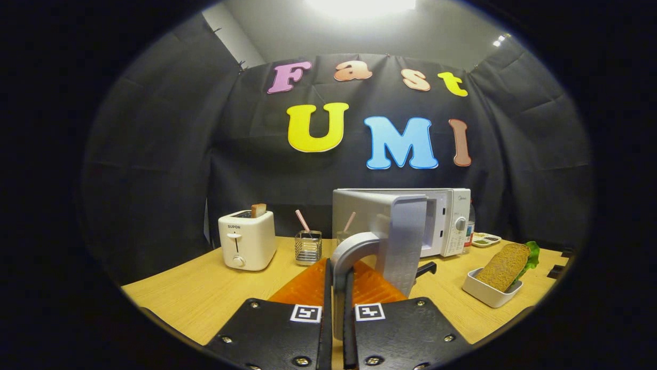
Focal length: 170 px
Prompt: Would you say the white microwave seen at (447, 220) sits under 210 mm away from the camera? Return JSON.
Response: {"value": false}

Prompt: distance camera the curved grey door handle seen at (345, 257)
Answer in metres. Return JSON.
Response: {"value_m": 0.12}

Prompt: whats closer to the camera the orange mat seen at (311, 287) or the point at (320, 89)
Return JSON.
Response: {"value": "orange mat seen at (311, 287)"}

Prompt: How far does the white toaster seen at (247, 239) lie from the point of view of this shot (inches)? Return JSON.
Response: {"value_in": 16}

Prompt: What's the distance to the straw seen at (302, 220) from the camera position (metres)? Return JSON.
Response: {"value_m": 0.59}

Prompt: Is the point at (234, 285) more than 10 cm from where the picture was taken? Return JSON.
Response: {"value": true}

